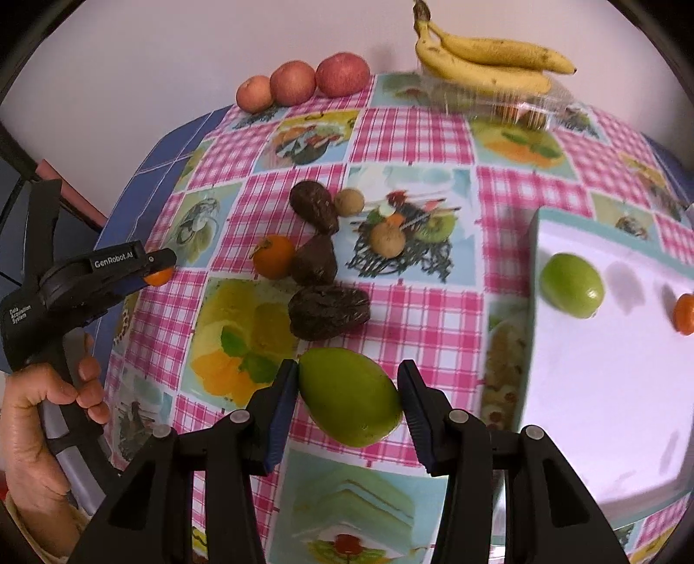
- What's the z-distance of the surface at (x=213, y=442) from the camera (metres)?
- ~0.062 m
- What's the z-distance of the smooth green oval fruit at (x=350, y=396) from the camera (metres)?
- ~0.098 m
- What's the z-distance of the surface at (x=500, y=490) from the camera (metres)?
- ~0.102 m
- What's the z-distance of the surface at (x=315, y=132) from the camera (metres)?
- ~0.277 m
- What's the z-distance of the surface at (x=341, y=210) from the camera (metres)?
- ~0.211 m
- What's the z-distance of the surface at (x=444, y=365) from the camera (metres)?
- ~0.164 m
